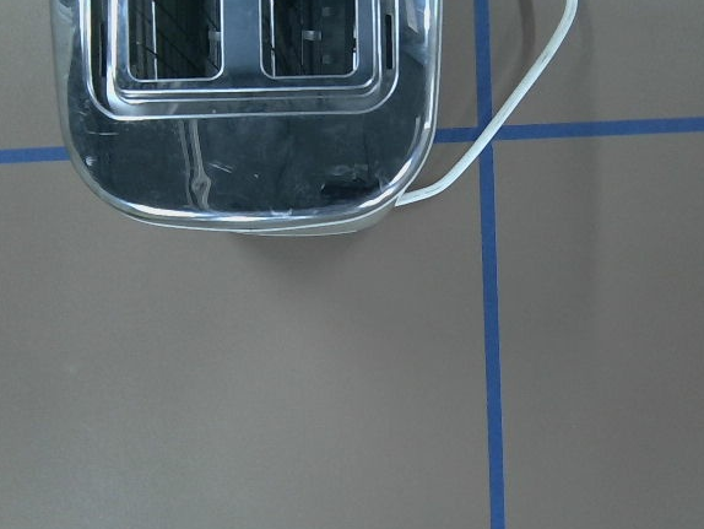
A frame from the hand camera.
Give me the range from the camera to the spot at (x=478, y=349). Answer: 403 mm
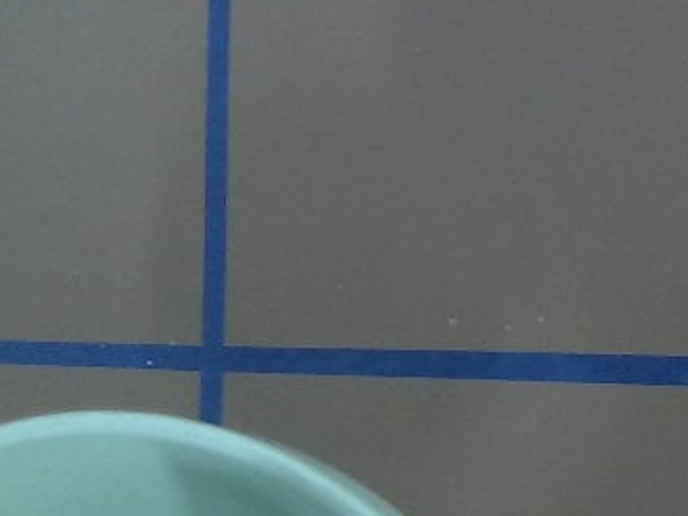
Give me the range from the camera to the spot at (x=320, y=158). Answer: 365 mm
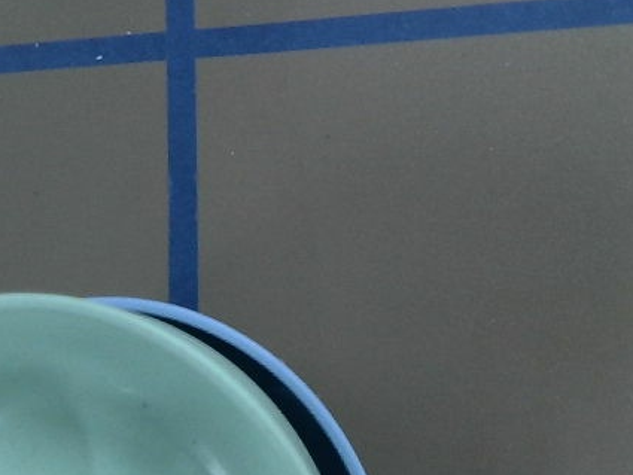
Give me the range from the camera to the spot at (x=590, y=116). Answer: 212 mm
